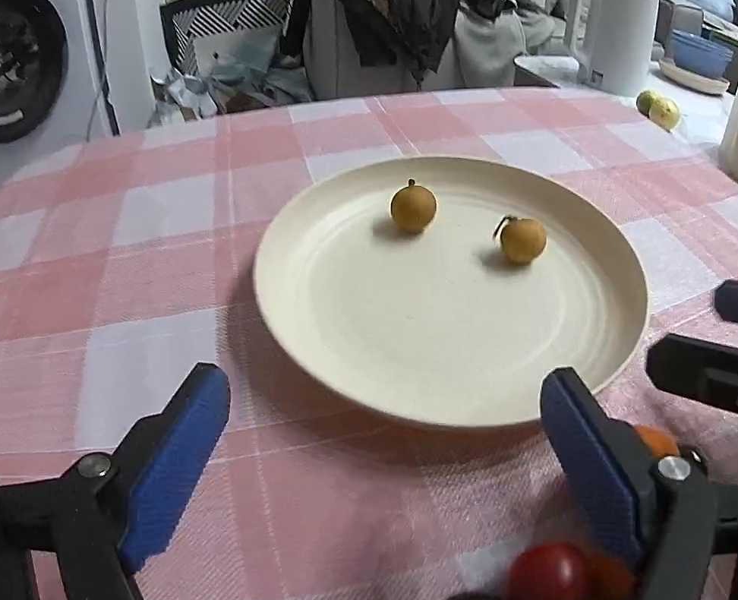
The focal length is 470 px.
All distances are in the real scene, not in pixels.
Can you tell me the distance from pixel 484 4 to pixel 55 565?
131.7 cm

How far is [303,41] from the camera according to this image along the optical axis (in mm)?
1336

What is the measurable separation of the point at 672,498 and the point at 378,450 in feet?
0.41

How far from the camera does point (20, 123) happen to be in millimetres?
983

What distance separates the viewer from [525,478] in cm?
16.5

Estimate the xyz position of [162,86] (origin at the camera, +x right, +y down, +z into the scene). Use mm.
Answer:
(-622, -614, 1183)

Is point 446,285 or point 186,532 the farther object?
point 446,285

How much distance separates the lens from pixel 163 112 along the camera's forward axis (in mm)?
1194

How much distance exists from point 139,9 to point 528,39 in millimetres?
1104

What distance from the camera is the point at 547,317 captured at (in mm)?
220

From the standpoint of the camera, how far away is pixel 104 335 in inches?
8.56

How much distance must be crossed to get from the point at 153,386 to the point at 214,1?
1.72 m

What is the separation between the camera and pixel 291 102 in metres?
1.41

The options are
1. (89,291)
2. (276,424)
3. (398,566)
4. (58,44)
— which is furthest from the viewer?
(58,44)

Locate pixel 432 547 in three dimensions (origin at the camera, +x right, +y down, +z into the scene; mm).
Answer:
(21, 88, 148)

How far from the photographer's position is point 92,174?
0.34 meters

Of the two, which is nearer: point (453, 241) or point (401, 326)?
point (401, 326)

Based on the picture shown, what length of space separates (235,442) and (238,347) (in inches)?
2.02

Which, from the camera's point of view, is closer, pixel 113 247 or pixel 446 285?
pixel 446 285

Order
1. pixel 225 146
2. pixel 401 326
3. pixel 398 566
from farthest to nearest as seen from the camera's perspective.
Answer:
pixel 225 146, pixel 401 326, pixel 398 566

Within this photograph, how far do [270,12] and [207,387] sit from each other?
5.908 ft

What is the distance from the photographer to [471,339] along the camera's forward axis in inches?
8.37

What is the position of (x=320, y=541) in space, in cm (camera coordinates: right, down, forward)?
(-1.7, 8.6, 15.0)
